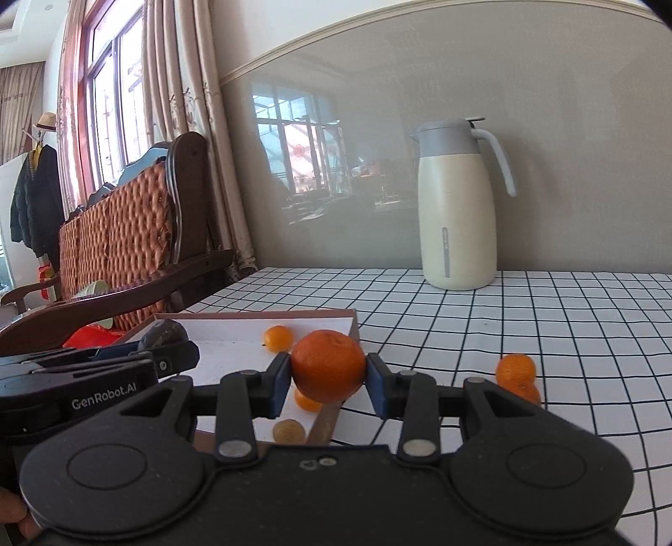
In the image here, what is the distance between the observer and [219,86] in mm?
690

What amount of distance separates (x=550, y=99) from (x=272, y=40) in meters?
0.664

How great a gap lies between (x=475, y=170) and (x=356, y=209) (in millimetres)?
299

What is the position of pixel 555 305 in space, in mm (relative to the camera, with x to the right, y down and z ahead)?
(321, 30, 361)

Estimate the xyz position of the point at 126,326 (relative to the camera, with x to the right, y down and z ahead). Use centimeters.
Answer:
(-65.2, 13.5, 85.2)

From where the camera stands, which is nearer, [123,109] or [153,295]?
[153,295]

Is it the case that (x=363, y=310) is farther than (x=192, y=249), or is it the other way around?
(x=192, y=249)

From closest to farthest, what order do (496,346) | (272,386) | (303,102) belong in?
(272,386), (496,346), (303,102)

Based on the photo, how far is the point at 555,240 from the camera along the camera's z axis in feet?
1.551

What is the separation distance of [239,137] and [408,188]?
47.6 centimetres

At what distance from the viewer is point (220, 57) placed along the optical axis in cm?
70.7

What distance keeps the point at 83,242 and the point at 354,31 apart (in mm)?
1398

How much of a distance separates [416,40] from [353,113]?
215mm

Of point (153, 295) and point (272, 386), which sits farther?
point (153, 295)

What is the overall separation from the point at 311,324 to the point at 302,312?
19 millimetres

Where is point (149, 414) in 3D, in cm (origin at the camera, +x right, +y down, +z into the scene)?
(-5.1, 3.7, 7.3)

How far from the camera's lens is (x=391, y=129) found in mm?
566

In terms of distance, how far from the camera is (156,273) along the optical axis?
2.130 ft

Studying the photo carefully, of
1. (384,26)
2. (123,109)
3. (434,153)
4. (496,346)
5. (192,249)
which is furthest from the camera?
(123,109)

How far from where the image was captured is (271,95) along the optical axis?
0.665 metres

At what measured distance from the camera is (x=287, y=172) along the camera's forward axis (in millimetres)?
722

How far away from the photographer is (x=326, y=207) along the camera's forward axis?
702 mm

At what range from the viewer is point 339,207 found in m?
0.685
